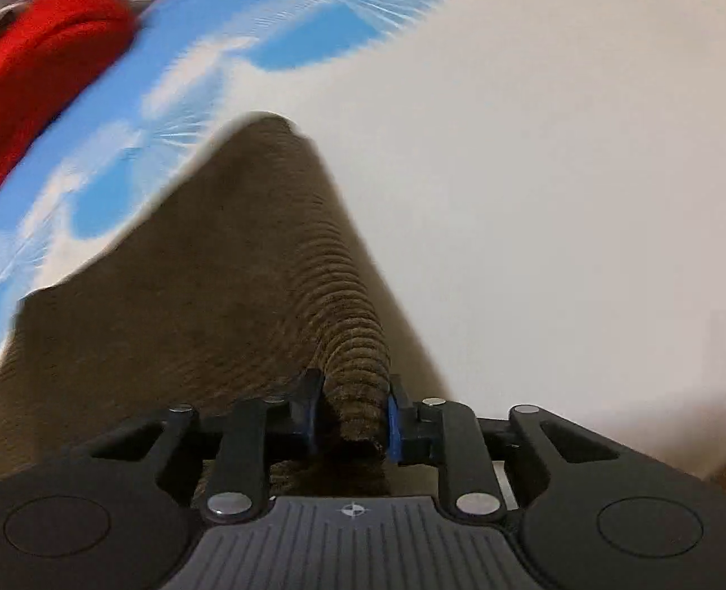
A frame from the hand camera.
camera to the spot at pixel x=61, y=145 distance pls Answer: 58.8 centimeters
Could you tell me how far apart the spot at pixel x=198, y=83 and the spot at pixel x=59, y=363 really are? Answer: 37.0 centimeters
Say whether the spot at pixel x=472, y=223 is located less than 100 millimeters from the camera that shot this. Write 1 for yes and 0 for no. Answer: 0
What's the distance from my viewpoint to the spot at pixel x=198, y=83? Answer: 43.8 centimeters
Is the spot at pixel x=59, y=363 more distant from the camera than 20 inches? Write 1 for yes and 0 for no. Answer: 0
